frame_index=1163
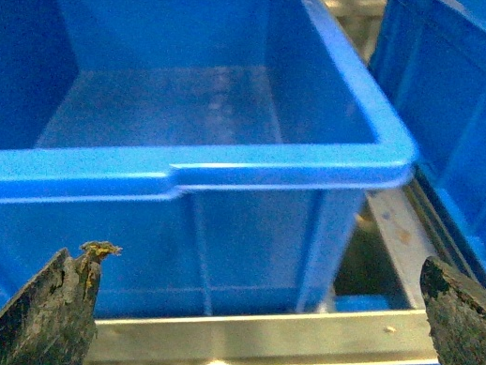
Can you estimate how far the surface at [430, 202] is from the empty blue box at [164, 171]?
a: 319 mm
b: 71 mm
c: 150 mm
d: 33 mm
a
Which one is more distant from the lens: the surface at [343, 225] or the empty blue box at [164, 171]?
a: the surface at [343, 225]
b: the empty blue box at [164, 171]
a
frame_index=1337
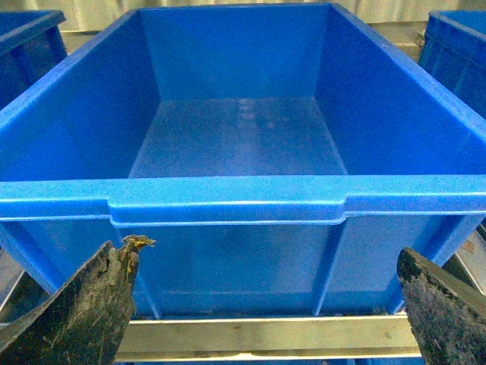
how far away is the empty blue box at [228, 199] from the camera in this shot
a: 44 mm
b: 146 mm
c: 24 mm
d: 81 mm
b
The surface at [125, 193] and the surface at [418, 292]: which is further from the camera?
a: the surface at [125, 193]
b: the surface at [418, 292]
a
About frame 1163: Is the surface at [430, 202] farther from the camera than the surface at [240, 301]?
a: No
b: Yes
b
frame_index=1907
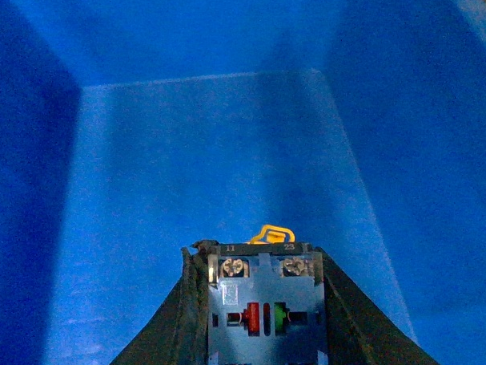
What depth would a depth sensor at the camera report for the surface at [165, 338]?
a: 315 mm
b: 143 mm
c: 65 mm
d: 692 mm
c
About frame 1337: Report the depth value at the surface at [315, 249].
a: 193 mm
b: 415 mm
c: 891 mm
a
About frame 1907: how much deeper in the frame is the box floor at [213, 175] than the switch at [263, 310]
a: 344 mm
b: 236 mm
b
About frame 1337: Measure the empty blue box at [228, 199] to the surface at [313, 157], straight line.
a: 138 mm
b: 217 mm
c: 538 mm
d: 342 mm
d
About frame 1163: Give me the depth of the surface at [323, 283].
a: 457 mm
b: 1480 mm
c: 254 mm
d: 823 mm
c
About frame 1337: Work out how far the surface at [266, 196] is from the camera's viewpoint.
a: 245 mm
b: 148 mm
b
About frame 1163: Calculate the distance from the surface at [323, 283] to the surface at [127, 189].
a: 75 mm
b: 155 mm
b
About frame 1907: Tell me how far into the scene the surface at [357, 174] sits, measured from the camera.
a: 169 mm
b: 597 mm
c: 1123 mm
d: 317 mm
d
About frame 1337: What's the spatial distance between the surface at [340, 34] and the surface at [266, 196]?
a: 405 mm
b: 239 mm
a
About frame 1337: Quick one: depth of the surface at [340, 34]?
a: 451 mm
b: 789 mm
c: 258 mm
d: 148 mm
a
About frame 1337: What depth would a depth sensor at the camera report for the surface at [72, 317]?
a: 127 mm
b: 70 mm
b
